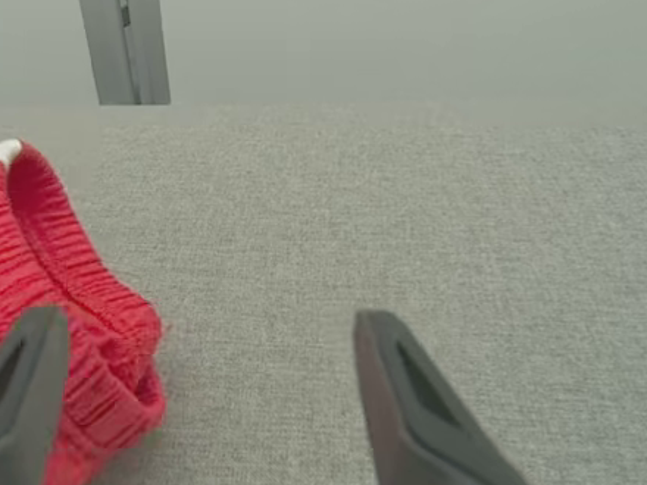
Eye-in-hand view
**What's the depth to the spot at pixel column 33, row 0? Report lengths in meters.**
0.671 m

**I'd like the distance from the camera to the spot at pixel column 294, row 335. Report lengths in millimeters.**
247 mm

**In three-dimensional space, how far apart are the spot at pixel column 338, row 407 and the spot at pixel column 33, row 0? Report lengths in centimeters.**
60.2 cm

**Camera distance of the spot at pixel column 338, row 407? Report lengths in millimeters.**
223 mm

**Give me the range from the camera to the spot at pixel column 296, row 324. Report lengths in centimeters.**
25.2 cm

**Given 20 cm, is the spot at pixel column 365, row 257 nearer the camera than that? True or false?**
false

